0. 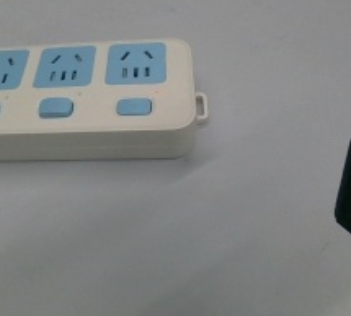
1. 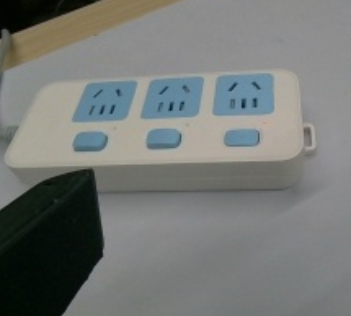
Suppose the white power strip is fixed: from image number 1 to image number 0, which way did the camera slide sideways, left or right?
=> right
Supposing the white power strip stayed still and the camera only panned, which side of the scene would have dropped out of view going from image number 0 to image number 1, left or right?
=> right
